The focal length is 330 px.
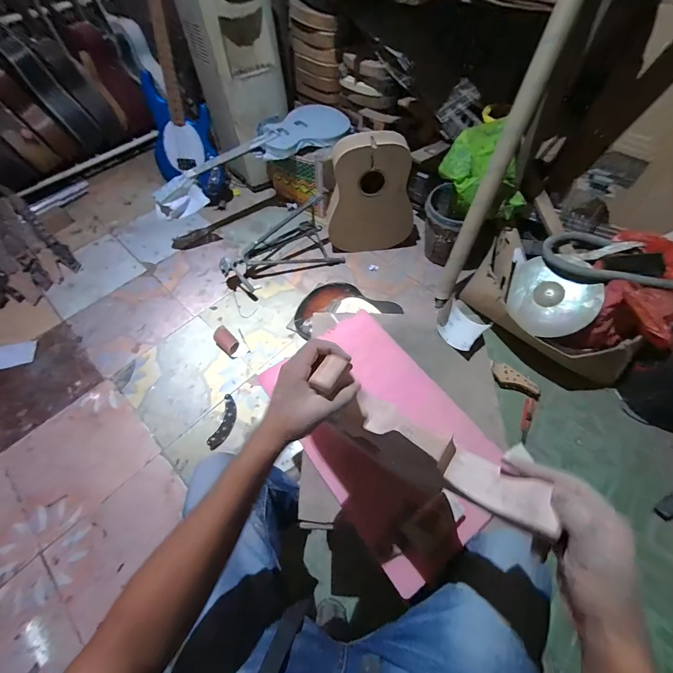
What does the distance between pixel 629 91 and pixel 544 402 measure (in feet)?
3.658

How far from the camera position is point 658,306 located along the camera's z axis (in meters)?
1.036

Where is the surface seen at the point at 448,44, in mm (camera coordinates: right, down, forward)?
(430, -1119, 1247)

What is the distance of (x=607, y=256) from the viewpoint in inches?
44.45

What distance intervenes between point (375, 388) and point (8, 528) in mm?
1233

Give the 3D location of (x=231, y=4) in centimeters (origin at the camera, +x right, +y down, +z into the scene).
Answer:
(-40.8, -128.7, 126.3)

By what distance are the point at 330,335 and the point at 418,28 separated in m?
1.278

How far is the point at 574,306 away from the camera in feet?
3.531

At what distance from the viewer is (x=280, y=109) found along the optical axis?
5.265ft

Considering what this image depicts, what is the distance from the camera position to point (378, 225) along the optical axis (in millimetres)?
1434

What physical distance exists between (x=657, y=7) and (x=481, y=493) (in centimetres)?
156.5

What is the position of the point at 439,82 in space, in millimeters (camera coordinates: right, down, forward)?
(420, -1038, 1329)

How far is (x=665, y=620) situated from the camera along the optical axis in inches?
35.26

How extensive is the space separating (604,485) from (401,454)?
32.93 inches

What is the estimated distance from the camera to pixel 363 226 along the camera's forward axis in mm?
1445

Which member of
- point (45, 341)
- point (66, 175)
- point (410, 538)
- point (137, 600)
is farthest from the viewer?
point (66, 175)

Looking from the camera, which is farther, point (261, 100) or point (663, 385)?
point (261, 100)

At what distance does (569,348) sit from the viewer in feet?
3.648

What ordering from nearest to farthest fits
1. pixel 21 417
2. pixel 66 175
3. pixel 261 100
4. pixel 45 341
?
pixel 21 417, pixel 45 341, pixel 261 100, pixel 66 175

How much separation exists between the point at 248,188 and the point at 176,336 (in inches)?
36.20

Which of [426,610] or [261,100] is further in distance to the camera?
[261,100]

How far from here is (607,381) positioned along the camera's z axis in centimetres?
114.2

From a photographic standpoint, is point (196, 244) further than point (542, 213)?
Yes
